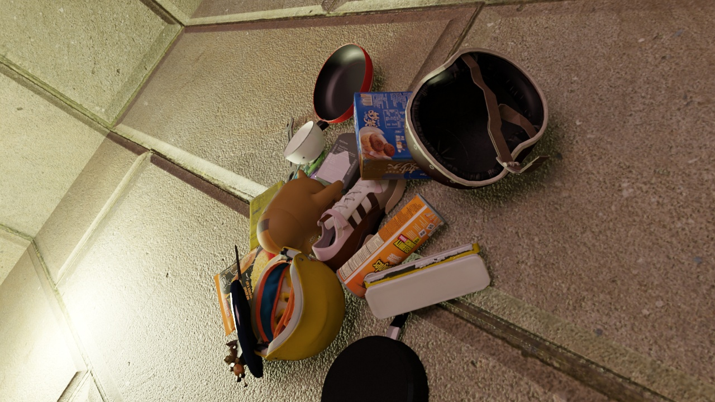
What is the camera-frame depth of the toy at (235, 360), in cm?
108.3
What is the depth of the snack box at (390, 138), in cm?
106.2
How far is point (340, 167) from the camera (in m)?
1.160
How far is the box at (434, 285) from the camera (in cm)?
88.0
